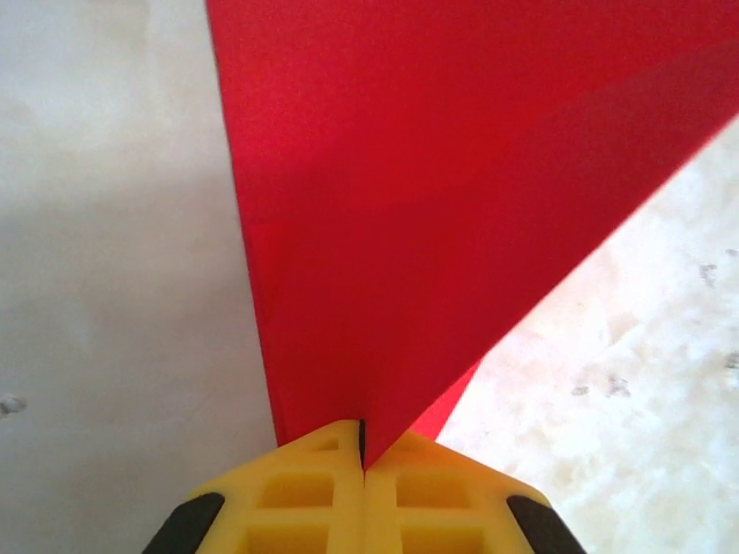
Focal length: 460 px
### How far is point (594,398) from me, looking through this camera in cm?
~13.6 cm.

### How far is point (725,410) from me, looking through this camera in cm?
~16.6 cm.

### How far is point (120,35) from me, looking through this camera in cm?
~8.0 cm.

